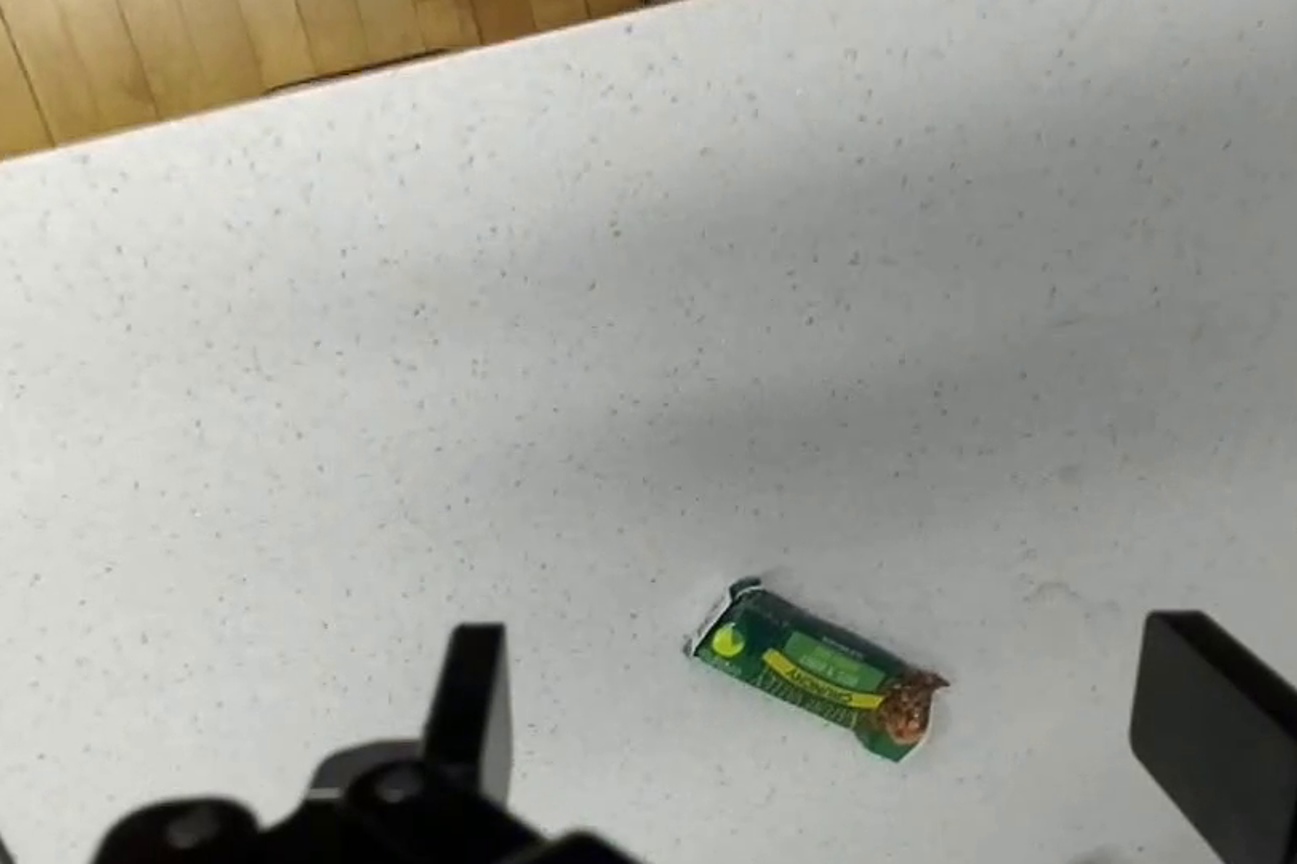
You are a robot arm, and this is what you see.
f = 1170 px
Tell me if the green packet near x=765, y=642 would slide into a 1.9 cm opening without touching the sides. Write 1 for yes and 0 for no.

0

